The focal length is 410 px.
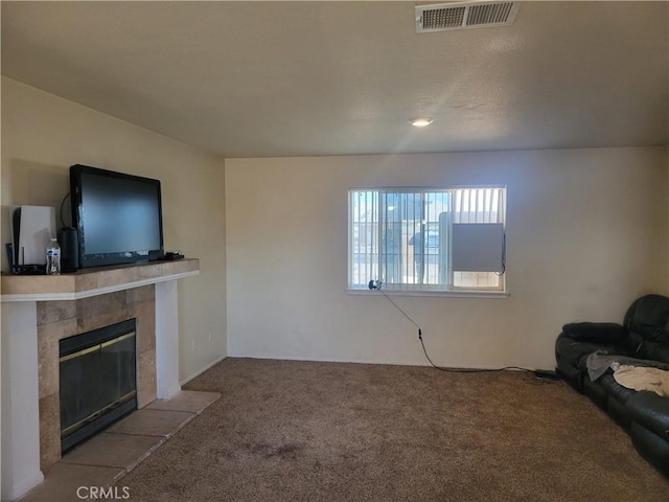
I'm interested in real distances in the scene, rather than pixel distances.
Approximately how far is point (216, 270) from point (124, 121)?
196cm

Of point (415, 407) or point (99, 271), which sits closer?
point (99, 271)

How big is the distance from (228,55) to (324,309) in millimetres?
3234

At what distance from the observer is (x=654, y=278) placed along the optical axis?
4113 millimetres

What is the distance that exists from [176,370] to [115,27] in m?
2.85

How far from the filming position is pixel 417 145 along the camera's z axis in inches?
160

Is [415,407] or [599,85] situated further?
[415,407]

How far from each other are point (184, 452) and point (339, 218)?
9.07 ft

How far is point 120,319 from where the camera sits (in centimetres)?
313

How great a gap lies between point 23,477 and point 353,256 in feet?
10.9

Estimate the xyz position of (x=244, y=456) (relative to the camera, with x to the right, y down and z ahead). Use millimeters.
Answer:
(-593, 1348, 2697)

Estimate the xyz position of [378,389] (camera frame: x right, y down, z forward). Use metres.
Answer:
(0.42, 1.30, 3.87)

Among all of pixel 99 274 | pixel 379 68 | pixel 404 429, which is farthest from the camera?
pixel 404 429

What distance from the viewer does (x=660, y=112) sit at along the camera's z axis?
2889mm

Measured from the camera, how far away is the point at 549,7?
5.00ft

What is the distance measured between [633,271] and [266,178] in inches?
158

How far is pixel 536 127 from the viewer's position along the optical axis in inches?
130

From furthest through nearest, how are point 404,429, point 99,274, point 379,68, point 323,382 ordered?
point 323,382 > point 404,429 > point 99,274 > point 379,68

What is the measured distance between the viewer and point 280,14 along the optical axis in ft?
5.13

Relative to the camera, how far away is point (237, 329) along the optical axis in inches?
194

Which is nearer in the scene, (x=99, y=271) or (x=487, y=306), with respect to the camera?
(x=99, y=271)

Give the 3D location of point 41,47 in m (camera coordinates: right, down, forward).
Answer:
(-1.33, -0.92, 1.86)

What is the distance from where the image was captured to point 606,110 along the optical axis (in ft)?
9.29
